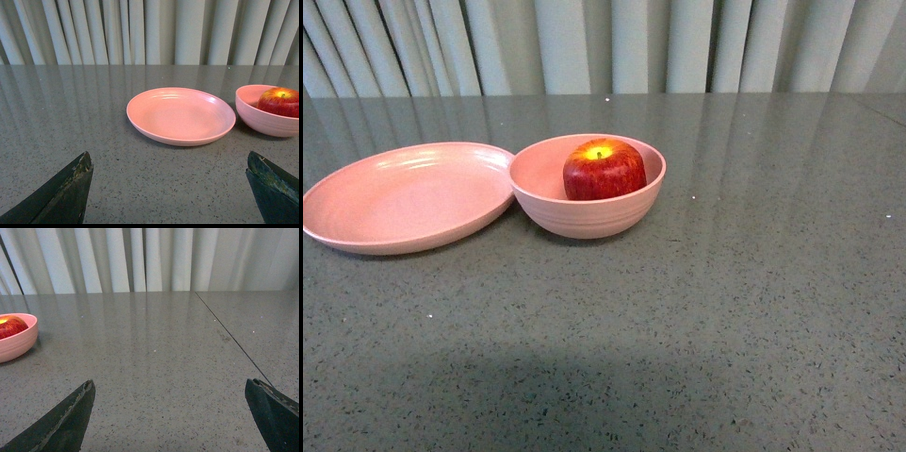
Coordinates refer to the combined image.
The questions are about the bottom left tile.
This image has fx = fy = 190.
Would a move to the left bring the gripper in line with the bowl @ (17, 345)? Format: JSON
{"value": true}
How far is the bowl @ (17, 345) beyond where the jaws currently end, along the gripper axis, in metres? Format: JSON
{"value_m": 0.180}
